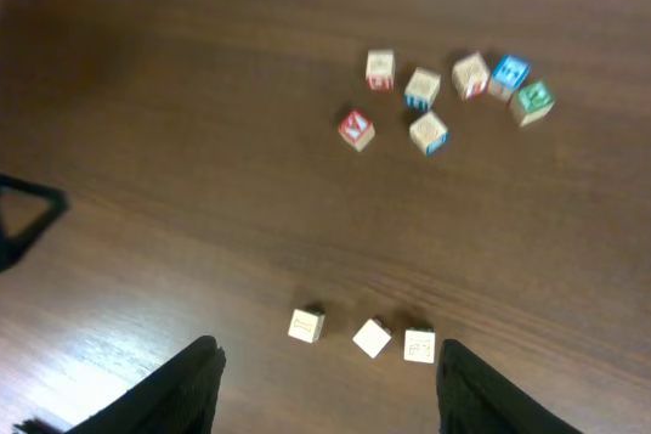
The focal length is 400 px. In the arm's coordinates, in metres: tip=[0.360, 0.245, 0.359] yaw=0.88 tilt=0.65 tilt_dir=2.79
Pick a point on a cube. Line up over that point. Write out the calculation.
Cube: pixel (373, 336)
Spot straight below the gripper: (406, 302)
Offset right in the image ≈ -0.034 m
Offset up in the image ≈ -0.034 m
Image right, in the arm's axes = (cos(yaw), sin(yaw)) = (cos(0.88), sin(0.88)) = (0.637, 0.771)
Image up, in the arm's axes = (-sin(yaw), cos(yaw)) = (-0.771, 0.637)
Move = offset right * image right + offset up * image up = -0.034 * (0.637, 0.771) + (-0.034) * (-0.771, 0.637) = (0.005, -0.048) m
Target = tip + move = (0.360, 0.245) + (0.005, -0.048) = (0.365, 0.197) m
Length of the move = sqrt(0.005^2 + (-0.048)^2) = 0.048 m
Lined up to begin with (within 0.02 m)? 0.048 >= 0.02, so no
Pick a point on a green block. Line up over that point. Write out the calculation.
Green block: pixel (536, 97)
Spot straight below the gripper: (406, 302)
Offset right in the image ≈ 0.145 m
Offset up in the image ≈ 0.216 m
Image right, in the arm's axes = (cos(yaw), sin(yaw)) = (cos(0.88), sin(0.88)) = (0.637, 0.771)
Image up, in the arm's axes = (-sin(yaw), cos(yaw)) = (-0.771, 0.637)
Move = offset right * image right + offset up * image up = 0.145 * (0.637, 0.771) + 0.216 * (-0.771, 0.637) = (-0.074, 0.249) m
Target = tip + move = (0.360, 0.245) + (-0.074, 0.249) = (0.286, 0.494) m
Length of the move = sqrt((-0.074)^2 + 0.249^2) = 0.260 m
Lined up to begin with (within 0.02 m)? 0.260 >= 0.02, so no
